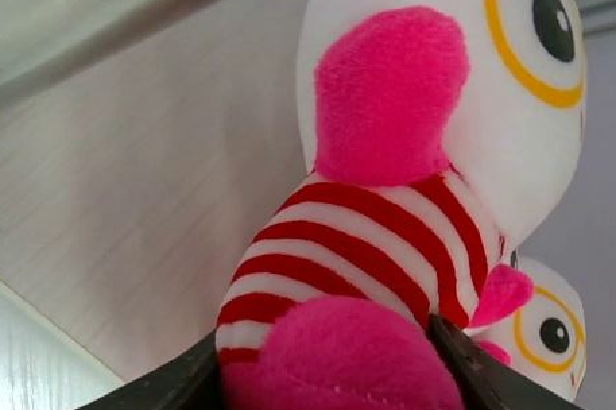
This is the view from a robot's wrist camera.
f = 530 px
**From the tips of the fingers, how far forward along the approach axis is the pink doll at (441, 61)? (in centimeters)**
2.9 centimeters.

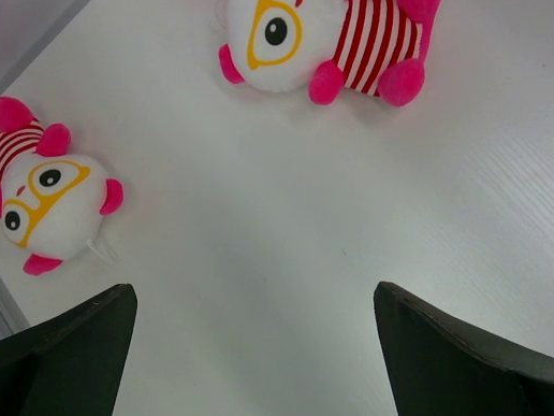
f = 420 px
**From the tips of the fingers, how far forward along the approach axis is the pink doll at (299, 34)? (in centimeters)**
28.9 centimeters.

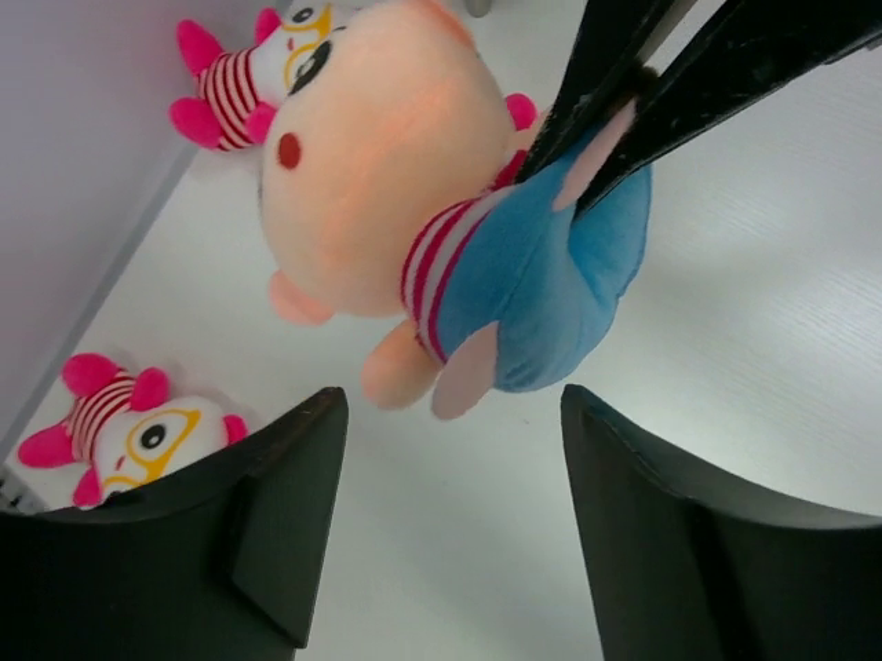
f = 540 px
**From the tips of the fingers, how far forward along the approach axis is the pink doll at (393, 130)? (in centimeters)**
7.0 centimeters.

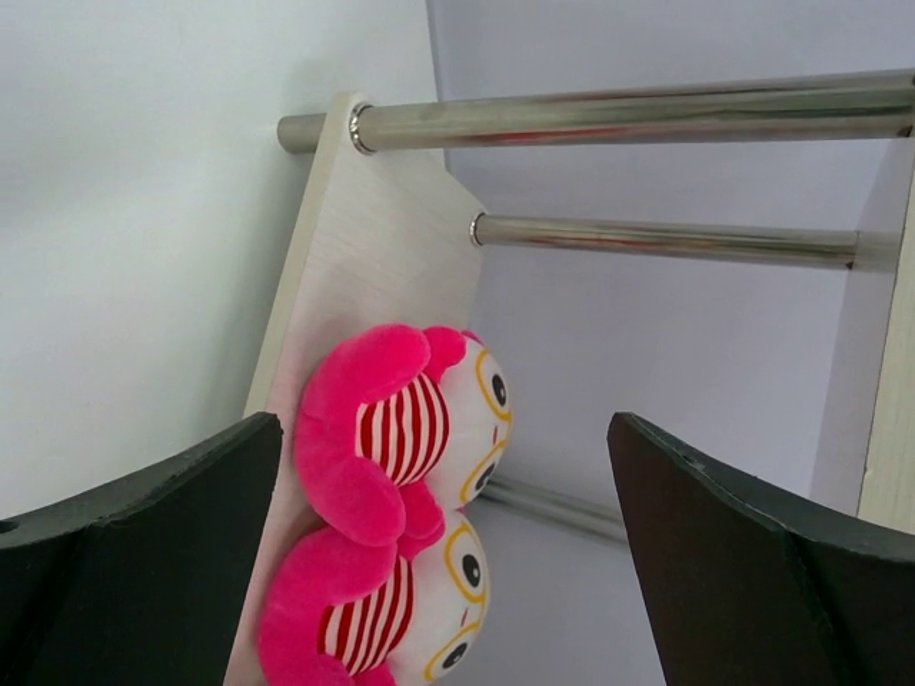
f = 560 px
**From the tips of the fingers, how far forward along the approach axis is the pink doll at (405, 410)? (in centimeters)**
9.9 centimeters.

